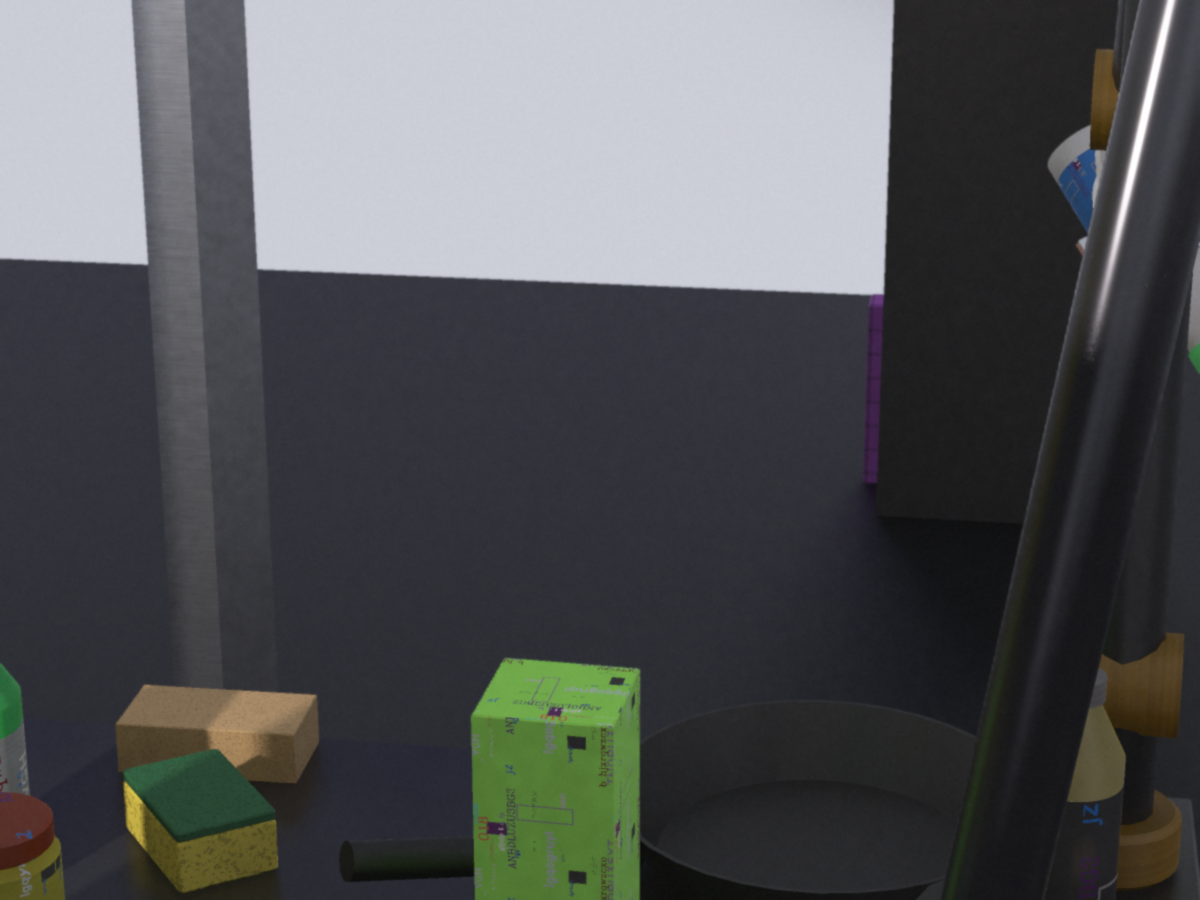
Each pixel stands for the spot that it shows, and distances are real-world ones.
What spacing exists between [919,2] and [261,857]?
9.952 feet

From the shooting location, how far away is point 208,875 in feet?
4.86

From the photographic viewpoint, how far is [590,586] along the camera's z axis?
430.2cm

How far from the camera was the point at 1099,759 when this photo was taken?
1.38 meters

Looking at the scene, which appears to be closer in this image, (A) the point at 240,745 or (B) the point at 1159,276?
(B) the point at 1159,276

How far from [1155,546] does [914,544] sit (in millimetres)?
3054

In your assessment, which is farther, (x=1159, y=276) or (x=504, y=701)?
(x=504, y=701)

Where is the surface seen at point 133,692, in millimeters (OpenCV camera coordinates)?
(-697, 363, 3921)

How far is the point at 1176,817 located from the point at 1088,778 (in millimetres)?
134

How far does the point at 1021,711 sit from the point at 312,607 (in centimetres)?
315.7

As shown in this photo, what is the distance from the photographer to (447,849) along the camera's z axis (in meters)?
1.39

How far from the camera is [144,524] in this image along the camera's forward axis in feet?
15.00

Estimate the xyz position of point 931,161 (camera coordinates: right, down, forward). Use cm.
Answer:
(55.2, -48.0, 436.5)

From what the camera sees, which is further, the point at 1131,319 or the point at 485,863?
the point at 485,863

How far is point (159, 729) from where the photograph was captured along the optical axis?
1.60 metres

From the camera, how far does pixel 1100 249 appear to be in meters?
1.07

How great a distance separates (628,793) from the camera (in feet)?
4.20
